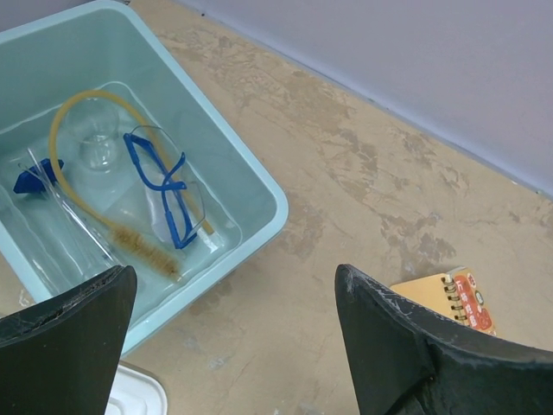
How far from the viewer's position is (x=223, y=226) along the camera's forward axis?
45.3 centimetres

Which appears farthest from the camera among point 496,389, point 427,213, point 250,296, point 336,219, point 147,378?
point 427,213

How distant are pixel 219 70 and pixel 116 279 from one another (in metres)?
0.49

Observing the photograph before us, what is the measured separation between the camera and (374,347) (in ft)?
0.34

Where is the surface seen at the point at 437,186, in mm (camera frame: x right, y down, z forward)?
(254, -33, 603)

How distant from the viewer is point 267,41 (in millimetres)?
596

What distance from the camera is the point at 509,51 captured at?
19.55 inches

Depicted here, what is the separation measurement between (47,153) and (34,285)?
23.0cm

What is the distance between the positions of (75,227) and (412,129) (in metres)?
0.53

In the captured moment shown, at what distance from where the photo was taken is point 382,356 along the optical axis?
0.10 meters

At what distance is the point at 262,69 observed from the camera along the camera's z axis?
1.888 feet

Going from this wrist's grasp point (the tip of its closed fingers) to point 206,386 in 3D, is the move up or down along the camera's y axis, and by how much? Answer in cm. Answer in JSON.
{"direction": "down", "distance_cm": 16.9}

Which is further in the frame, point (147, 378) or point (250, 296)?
point (250, 296)

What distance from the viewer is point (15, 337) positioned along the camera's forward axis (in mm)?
72

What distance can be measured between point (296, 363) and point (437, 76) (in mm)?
450

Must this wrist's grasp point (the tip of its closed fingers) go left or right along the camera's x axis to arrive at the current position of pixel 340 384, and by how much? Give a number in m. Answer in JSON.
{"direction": "right", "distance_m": 0.093}

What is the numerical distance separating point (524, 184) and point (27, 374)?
767mm

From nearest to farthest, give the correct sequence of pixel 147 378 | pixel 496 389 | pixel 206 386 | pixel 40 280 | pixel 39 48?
pixel 496 389
pixel 40 280
pixel 39 48
pixel 147 378
pixel 206 386

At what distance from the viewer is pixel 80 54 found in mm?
377

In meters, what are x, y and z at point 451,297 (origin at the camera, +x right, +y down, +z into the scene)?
(0.230, 0.119, 0.500)

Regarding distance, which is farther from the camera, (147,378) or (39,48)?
(147,378)

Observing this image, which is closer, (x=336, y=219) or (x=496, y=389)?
(x=496, y=389)

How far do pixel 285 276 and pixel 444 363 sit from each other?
407mm

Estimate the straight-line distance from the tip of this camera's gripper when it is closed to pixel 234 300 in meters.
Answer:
0.31

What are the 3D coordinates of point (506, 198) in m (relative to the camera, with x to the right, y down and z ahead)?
(0.383, -0.015, 0.640)

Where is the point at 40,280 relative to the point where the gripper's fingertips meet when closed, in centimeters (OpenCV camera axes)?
(-15.5, 2.7, 11.0)

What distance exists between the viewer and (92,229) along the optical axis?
41.1 cm
